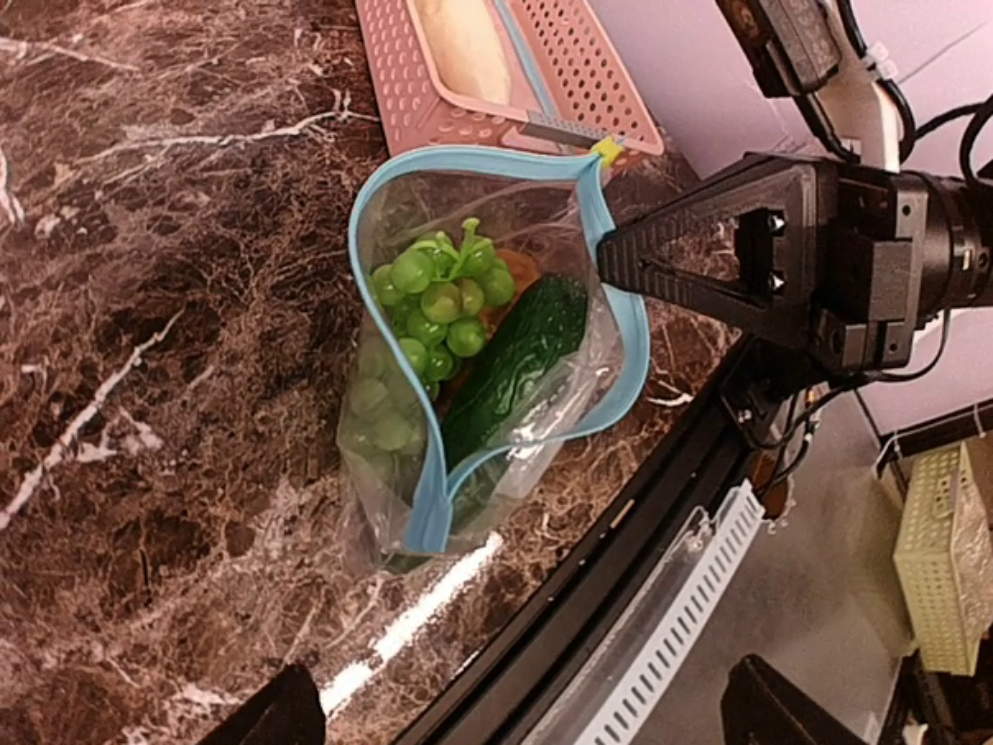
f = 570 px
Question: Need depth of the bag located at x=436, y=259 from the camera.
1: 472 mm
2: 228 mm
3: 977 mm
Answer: 2

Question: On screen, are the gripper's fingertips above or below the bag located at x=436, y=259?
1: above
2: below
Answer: 2

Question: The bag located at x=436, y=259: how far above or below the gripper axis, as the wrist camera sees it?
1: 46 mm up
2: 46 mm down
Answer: 1

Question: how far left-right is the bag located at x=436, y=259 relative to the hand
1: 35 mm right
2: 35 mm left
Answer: 2

